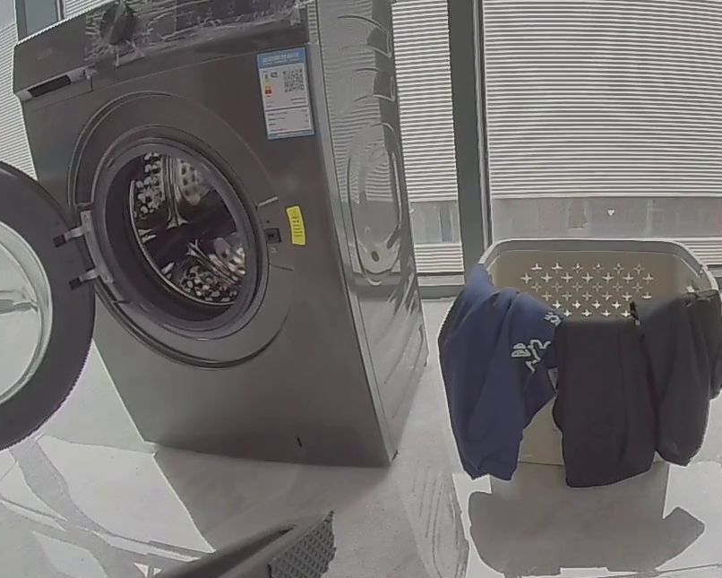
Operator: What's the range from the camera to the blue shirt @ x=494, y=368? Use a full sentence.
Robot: Along the camera's viewing axis, the blue shirt @ x=494, y=368 is 64.0cm out.
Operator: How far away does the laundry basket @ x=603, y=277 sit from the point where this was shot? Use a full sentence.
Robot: The laundry basket @ x=603, y=277 is at a depth of 80.0cm.
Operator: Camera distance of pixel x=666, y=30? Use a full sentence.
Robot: Pixel x=666, y=30 appears at a camera distance of 97.2cm.
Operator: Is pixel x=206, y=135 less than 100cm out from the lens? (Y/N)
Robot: Y
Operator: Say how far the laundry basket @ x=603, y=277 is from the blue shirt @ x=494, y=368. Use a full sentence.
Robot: The 3D distance between the laundry basket @ x=603, y=277 and the blue shirt @ x=494, y=368 comes to 34.2cm.
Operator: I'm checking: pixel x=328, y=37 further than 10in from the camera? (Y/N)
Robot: Y
